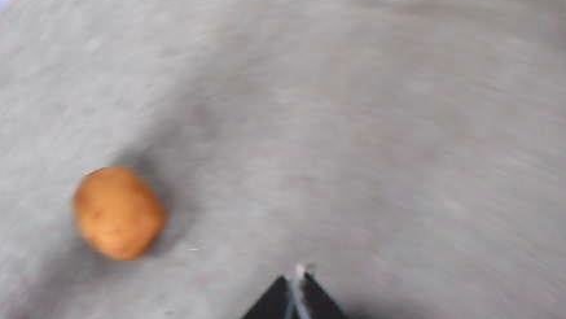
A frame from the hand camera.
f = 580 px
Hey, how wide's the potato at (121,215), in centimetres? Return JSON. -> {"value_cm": 7.3}
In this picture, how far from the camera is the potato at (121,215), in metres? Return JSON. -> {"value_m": 0.436}
